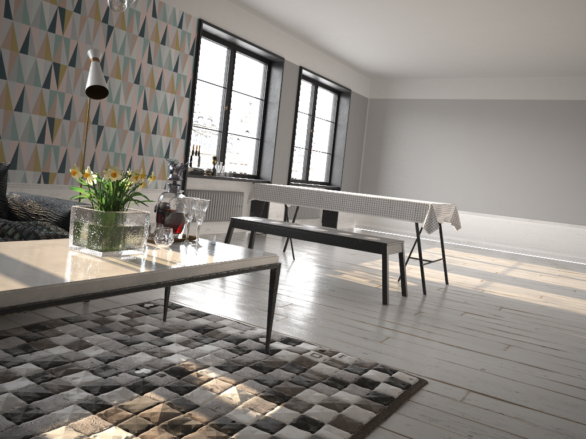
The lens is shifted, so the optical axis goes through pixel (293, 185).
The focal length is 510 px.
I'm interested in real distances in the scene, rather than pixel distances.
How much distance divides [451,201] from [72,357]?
8.06 m

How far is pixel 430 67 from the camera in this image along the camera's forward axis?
8.64 m

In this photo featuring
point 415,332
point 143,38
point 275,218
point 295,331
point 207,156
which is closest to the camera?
point 295,331

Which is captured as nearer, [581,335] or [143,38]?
[581,335]

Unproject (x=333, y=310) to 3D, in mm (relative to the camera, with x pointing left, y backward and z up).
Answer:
(-278, -3487, -867)

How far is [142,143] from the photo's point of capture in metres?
5.42

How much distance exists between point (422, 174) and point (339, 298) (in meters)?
6.14

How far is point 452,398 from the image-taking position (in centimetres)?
221

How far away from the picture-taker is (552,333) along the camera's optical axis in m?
3.48

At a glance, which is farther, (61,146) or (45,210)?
(61,146)

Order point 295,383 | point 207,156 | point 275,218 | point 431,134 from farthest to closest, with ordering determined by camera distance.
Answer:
point 207,156
point 431,134
point 275,218
point 295,383

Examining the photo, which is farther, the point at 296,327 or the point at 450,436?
the point at 296,327

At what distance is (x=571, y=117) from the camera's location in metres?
8.29

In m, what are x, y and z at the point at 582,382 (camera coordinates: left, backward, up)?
(-1.47, -2.56, -1.00)

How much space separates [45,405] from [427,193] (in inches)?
334

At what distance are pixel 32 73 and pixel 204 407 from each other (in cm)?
360

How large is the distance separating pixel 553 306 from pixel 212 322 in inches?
123

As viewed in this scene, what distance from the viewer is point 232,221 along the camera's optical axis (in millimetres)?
4665

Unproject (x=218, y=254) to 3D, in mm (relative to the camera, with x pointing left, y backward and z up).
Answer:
(334, -2262, -309)

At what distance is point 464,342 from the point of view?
3050 mm

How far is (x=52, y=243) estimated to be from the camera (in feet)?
6.90

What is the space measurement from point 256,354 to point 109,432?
0.91 m

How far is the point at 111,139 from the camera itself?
5078 mm
